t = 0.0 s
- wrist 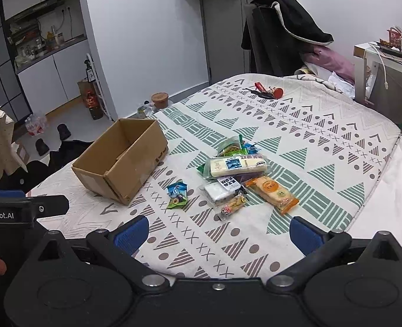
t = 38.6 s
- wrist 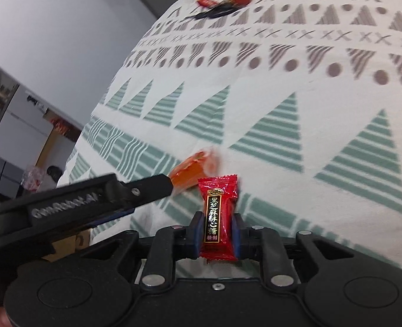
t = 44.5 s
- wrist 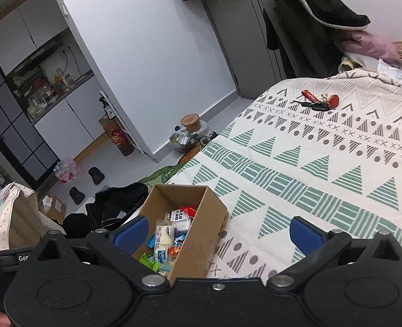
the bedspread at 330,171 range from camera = 406 mm
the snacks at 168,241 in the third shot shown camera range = 412 mm
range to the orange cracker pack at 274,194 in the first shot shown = 382 mm
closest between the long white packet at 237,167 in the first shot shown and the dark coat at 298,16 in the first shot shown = the long white packet
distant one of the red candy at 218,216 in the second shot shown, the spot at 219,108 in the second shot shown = the spot at 219,108 in the second shot shown
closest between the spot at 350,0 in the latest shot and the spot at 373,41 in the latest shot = the spot at 373,41 in the latest shot
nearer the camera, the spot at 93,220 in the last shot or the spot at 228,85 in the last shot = the spot at 93,220 in the last shot
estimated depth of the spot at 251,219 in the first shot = 371 mm
